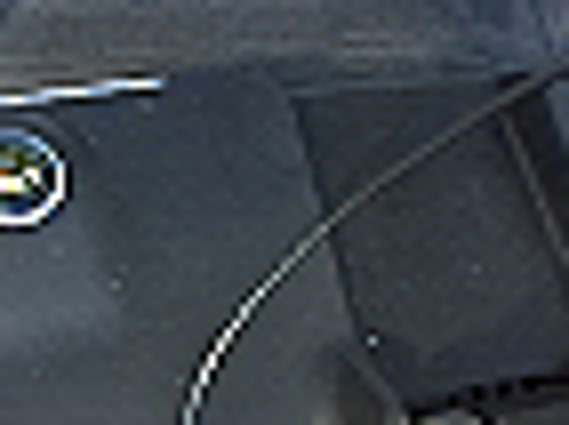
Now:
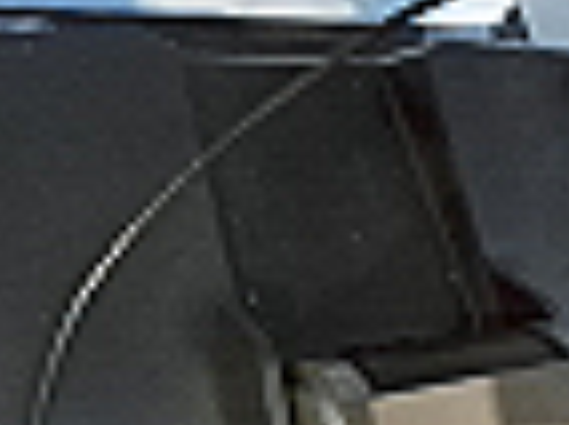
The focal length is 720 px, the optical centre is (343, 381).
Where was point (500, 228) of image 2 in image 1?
out of view
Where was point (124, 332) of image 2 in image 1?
[251, 388]
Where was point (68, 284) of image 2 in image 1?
[197, 349]
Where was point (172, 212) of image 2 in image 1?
[292, 262]
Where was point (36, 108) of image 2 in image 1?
[158, 167]
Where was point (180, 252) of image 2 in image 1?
[301, 303]
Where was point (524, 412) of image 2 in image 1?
out of view
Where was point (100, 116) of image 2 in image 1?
[219, 169]
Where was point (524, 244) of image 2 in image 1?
out of view
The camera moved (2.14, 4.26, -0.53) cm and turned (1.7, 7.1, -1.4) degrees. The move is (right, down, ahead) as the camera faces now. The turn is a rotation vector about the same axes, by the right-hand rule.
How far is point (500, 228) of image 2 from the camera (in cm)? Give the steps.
Match in image 1: out of view, so can't triangulate
Depth ≈ 54.2 cm
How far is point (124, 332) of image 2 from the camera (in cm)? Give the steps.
Match in image 1: (251, 388)
Lens distortion: small
With the camera's turn undone = (251, 388) rotated by (-1.7, -7.1, 1.4) degrees = (158, 406)
Parallax in y = 406 - 332 = 74 px
Pixels from centre = 406 - 381 = 25 px
Depth = (focal length × move down - pixels from centre × move ahead) / parallax = (720 × 4.26 - 25 × (-0.53)) / 74 = (3067.2 - (-13.25)) / 74 = 3080.45 / 74 = 41.6 cm
